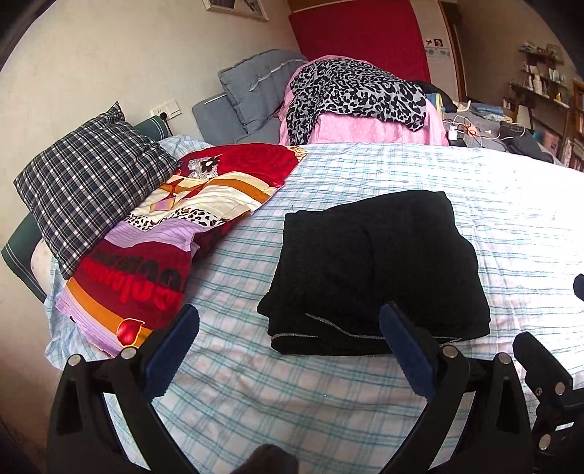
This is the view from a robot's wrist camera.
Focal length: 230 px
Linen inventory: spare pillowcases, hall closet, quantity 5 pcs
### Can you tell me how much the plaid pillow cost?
I can't tell its price from a photo.

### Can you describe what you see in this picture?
A dark garment lies on a bed with a light checked sheet, beside a colorful bunched-up blanket and a plaid pillow, with a grey cushioned seat and cluttered shelves in the background.

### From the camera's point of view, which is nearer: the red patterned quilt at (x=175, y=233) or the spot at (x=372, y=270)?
the spot at (x=372, y=270)

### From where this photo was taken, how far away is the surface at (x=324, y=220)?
around 29.3 centimetres

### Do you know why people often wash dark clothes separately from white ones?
Dark dye can bleed in the wash and stain the white clothes.

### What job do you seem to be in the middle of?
I seem to be folding or straightening a dark piece of clothing on a bed.

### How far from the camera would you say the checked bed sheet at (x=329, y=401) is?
around 18.7 centimetres

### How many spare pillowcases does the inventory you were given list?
5 pcs

